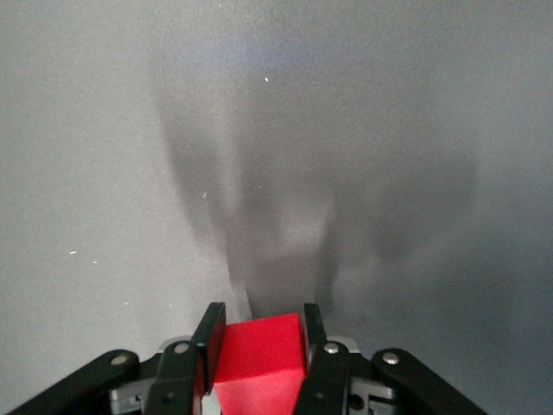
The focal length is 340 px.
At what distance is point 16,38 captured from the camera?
143 mm

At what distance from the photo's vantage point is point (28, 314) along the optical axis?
192mm

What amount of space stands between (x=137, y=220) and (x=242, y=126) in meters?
0.072

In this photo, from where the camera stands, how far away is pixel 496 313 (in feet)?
0.574

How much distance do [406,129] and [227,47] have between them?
8.5cm

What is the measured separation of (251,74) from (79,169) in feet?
0.313

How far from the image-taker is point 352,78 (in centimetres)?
14.2

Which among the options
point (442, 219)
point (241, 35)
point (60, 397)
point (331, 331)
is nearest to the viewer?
point (60, 397)

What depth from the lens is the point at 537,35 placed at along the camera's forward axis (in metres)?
0.133

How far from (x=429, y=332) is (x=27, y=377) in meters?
0.244

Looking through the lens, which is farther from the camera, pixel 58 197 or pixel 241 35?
pixel 58 197

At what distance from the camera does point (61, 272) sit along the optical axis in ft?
0.594

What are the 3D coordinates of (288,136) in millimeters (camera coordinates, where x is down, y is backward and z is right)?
(-33, -151, 4)

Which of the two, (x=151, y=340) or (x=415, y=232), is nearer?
(x=415, y=232)

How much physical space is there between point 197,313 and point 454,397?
0.435ft

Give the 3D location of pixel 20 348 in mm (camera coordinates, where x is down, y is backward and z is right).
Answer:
(85, -200, -156)

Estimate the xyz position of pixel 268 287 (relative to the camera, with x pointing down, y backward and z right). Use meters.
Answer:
(0.042, -0.177, -0.006)

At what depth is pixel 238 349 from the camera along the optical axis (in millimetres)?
135

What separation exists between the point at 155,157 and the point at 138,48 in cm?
4.7

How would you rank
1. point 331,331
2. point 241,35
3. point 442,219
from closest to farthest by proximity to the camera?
point 241,35 → point 442,219 → point 331,331

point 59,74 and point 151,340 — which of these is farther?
point 151,340

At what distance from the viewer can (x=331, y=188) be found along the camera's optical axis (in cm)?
15.8

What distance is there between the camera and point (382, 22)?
134mm
